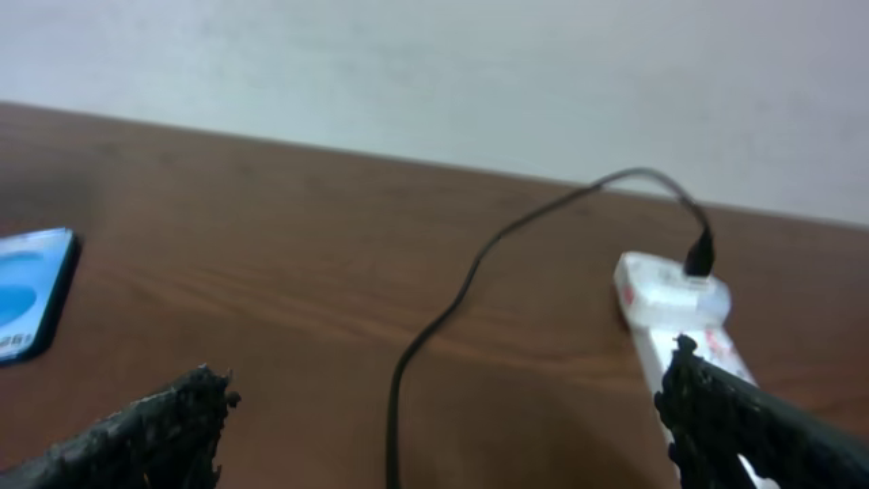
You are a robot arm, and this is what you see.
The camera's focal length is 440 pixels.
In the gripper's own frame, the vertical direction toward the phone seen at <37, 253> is down.
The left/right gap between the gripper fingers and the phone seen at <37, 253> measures 32.8 cm left.
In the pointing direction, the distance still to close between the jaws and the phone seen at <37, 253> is 25.1 cm.
